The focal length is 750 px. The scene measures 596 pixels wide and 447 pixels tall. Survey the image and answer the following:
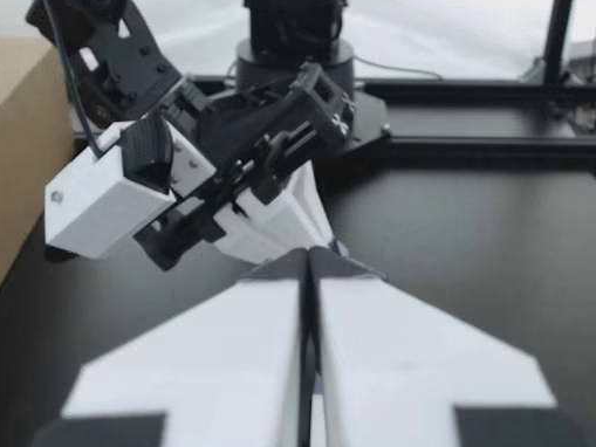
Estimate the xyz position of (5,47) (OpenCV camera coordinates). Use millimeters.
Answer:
(-261, -157, 674)

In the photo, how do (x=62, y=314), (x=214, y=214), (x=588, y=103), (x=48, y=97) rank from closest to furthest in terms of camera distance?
(x=214, y=214) → (x=62, y=314) → (x=48, y=97) → (x=588, y=103)

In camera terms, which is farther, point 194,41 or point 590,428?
point 194,41

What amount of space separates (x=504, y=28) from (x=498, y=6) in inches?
1.25

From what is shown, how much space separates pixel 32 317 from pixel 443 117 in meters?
0.504

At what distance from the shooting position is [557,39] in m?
0.867

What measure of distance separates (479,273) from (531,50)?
0.460 metres

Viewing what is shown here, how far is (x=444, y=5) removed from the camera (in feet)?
3.266

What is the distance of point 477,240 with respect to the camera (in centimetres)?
63.2

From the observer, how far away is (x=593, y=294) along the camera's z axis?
56.9cm

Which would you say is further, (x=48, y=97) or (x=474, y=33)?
(x=474, y=33)

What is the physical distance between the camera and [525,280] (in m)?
0.585

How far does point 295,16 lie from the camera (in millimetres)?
674

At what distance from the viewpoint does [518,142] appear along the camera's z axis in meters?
0.762

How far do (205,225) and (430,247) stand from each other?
0.270 m

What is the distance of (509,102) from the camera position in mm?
884

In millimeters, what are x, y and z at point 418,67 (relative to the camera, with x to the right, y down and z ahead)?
(154, -200, 953)

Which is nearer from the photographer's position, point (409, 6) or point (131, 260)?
point (131, 260)

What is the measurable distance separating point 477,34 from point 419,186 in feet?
1.224

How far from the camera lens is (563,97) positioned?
35.14 inches

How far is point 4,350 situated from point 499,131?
55.1cm

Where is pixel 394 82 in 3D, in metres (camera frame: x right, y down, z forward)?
(0.115, -0.170, 0.895)

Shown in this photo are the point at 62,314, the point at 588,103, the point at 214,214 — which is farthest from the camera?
the point at 588,103
